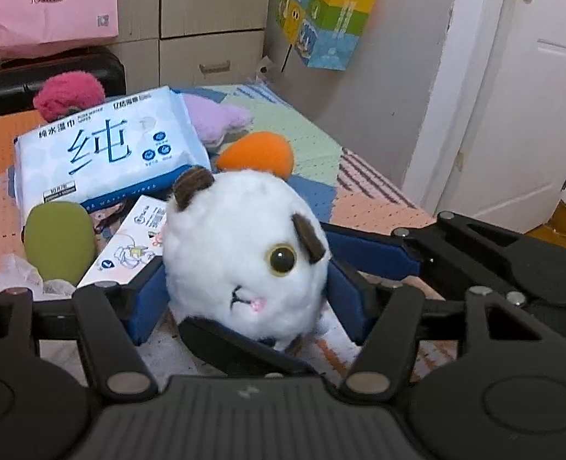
Q: Depth-wise, the small printed box located at (131, 243) or the point at (485, 199): which comes first?
A: the small printed box located at (131, 243)
Q: What's the depth to the point at (278, 267)?
A: 5.2 inches
Q: Estimate depth: the point at (287, 326).
A: 5.3 inches
